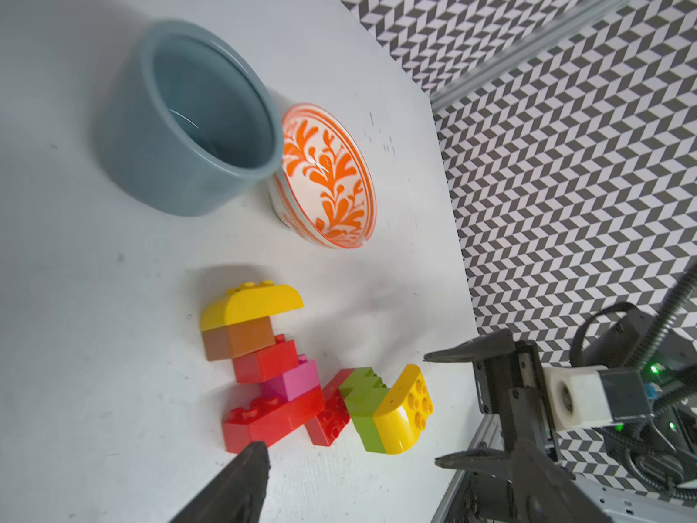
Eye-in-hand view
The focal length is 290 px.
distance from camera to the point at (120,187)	19 centimeters.
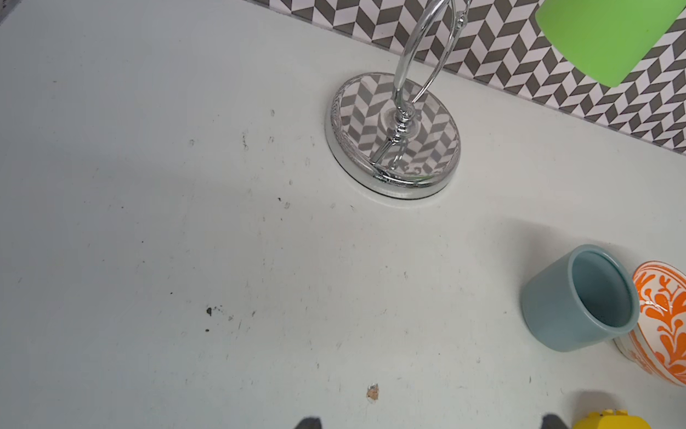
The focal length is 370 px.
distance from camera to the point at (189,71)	39 centimeters.
